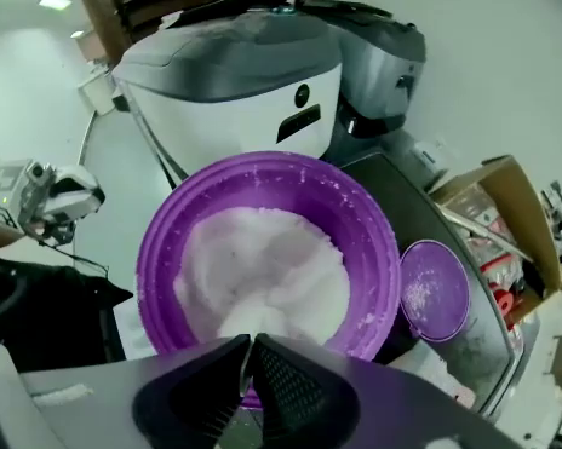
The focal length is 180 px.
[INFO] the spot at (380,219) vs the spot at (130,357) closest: the spot at (380,219)
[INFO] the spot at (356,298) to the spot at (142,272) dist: 16 centimetres
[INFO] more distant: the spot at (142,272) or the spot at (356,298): the spot at (356,298)
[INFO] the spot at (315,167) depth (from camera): 14 centimetres
